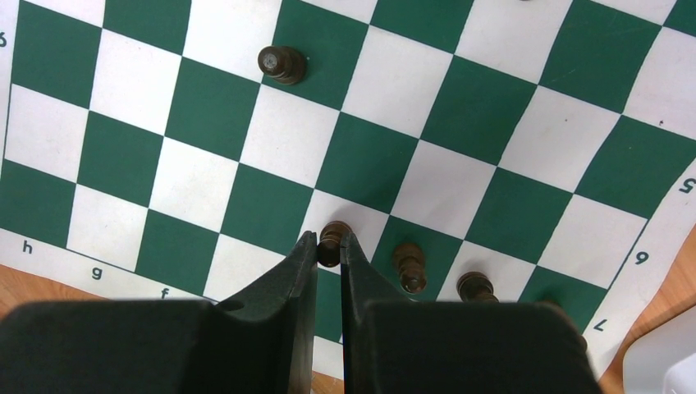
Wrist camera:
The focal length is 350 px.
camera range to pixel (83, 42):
15.5 centimetres
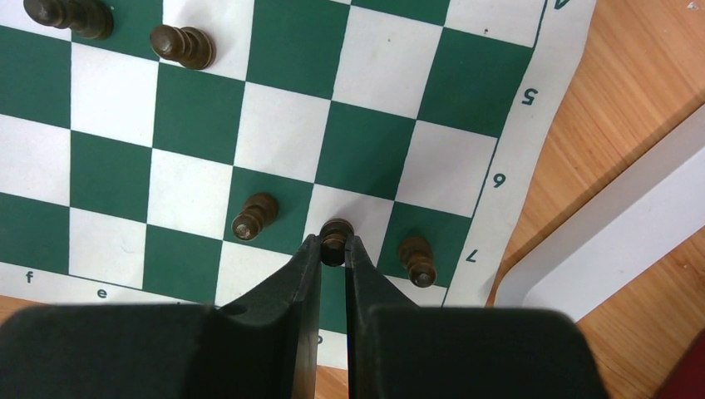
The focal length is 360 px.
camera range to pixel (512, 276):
16.5 centimetres
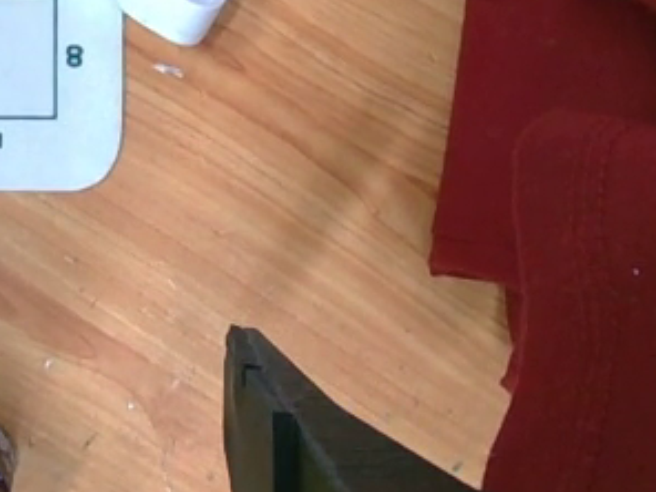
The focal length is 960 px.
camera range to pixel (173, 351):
29.8 centimetres
